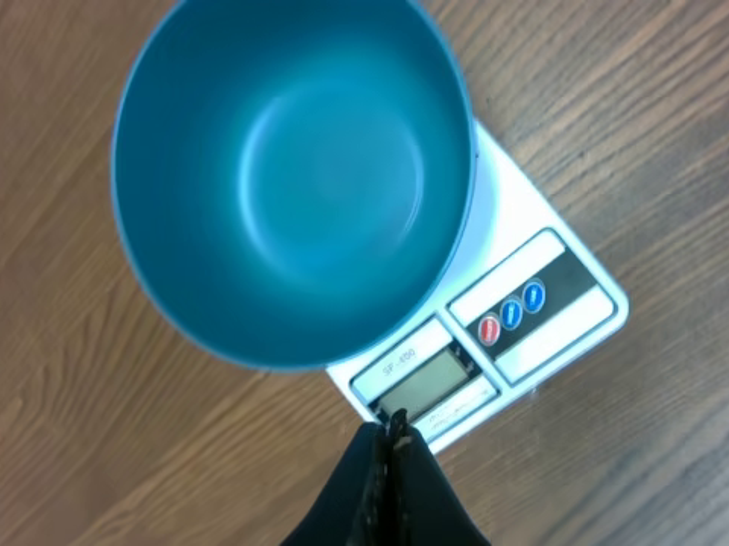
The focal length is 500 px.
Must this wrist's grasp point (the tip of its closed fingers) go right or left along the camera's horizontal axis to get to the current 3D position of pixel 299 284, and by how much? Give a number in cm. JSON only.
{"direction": "left", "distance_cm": 3.9}

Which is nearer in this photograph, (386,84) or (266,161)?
(386,84)

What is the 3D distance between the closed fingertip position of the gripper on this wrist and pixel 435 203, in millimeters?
155

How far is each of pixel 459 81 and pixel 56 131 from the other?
0.35 metres

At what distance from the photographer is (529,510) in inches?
10.59

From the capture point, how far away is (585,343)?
24.1 cm

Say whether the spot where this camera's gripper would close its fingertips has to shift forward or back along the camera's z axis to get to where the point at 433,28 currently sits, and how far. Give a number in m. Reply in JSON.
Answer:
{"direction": "forward", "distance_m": 0.076}

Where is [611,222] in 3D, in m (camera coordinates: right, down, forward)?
(0.127, -0.026, 0.246)

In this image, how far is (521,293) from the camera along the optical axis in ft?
0.81

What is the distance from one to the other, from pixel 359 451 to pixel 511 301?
185 mm

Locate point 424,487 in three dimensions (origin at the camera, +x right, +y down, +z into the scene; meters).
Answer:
(0.008, 0.030, 0.067)

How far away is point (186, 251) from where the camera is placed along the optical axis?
25.1 centimetres

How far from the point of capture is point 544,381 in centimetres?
26.2

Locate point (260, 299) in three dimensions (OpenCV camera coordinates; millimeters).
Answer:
(-53, 14, 256)

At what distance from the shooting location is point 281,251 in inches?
10.76

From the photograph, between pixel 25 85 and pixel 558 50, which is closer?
pixel 558 50

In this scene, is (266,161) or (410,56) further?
(266,161)

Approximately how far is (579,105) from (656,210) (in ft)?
0.22

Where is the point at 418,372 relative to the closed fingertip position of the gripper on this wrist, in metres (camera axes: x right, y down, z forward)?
(0.025, 0.020, 0.174)

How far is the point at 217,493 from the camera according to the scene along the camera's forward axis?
347 millimetres

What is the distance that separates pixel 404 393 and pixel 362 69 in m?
0.17

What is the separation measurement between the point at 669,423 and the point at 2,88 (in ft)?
1.72

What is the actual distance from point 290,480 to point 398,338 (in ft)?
0.43

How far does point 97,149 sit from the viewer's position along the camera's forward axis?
1.224 feet

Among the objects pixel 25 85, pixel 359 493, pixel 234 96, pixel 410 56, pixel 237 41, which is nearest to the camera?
pixel 359 493

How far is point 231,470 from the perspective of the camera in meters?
0.34

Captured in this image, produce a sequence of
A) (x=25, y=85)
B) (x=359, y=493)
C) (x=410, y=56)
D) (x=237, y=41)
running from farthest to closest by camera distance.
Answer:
(x=25, y=85) → (x=237, y=41) → (x=410, y=56) → (x=359, y=493)
